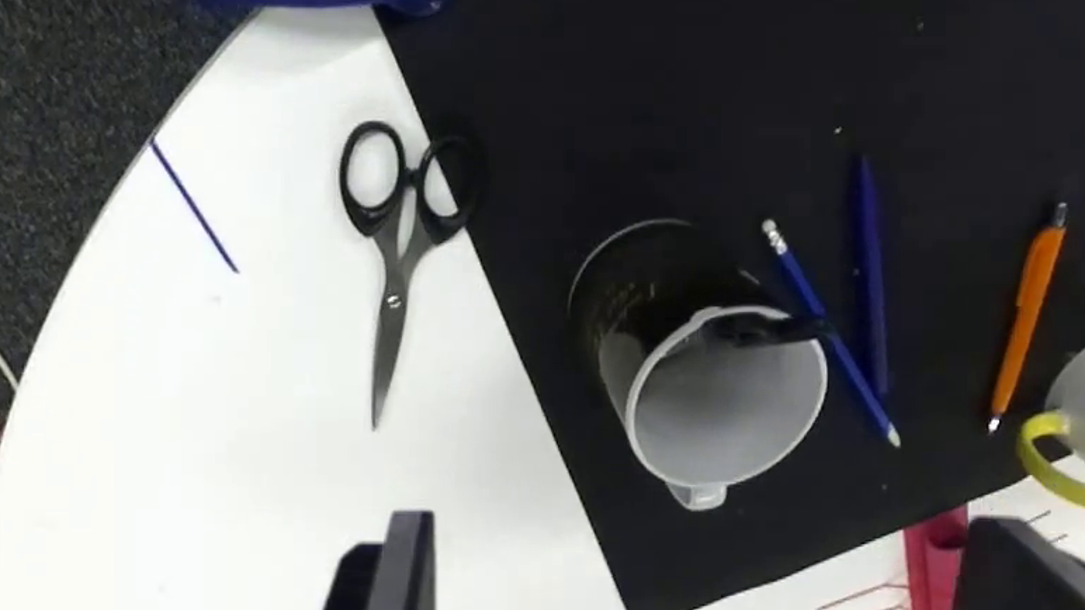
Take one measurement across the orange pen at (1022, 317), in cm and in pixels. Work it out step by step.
Actual size ≈ 13.4 cm
Opposite edges: (988, 426), (1060, 202)
Size in pixels = √((1060 - 988)² + (426 - 202)²) = 235 px
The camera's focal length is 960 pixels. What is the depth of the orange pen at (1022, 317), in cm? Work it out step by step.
Depth = focal length · actual size / size in pixels = 960 · 13.4 / 235 = 54.7 cm
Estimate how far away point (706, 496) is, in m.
0.443
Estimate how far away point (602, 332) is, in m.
0.429
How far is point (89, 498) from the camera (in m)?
0.484
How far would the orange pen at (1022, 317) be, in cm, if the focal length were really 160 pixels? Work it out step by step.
Depth = focal length · actual size / size in pixels = 160 · 13.4 / 235 = 9.1 cm
